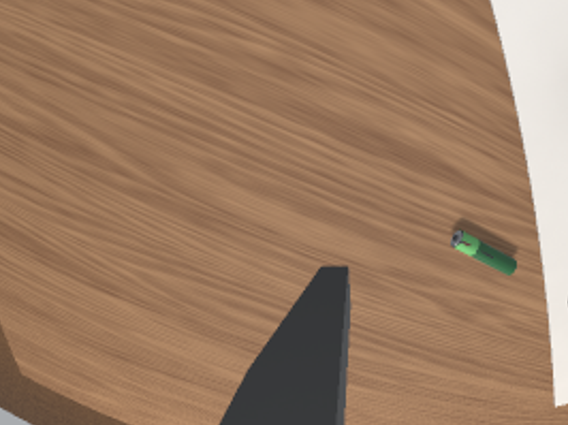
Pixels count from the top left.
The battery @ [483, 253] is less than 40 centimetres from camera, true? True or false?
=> True
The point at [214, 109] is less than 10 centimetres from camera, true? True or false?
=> False
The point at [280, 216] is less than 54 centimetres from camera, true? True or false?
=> True
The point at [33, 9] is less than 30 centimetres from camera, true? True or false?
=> True
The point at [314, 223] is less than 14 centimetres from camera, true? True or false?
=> False
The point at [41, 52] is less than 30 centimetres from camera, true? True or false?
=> True
